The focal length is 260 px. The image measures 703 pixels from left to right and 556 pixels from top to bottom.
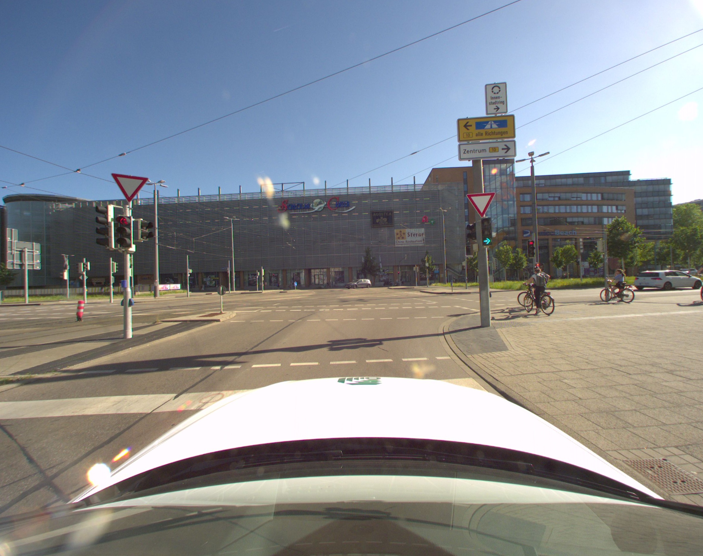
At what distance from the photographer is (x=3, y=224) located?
7212 centimetres

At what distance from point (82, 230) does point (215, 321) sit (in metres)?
88.2

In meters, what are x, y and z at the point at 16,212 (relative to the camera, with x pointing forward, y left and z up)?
(67.81, 84.34, 16.30)

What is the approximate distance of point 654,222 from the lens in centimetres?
7147

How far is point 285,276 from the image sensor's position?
64399mm

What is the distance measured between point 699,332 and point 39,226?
108m

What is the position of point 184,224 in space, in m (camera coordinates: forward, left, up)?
(65.66, 41.16, 13.13)

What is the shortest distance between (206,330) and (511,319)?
31.9 feet

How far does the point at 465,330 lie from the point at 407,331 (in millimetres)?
1605

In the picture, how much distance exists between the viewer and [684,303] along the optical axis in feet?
33.4

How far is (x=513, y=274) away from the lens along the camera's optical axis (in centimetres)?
6567

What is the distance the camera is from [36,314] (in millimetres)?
14269

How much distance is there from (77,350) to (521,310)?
45.8 ft

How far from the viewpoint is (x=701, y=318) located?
276 inches

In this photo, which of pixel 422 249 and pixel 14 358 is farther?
pixel 422 249

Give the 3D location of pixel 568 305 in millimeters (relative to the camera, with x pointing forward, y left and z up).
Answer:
(11922, -9905, -1228)

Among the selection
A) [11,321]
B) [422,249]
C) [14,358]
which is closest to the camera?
[14,358]

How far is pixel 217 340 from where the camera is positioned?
22.3 ft

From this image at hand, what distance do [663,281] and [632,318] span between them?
58.1 ft

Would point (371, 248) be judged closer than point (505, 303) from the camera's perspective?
No

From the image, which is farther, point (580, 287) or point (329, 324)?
point (580, 287)

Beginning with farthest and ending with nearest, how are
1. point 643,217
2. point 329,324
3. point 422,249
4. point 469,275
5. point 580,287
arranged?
1. point 643,217
2. point 469,275
3. point 422,249
4. point 580,287
5. point 329,324

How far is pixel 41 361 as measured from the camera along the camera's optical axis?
200 inches
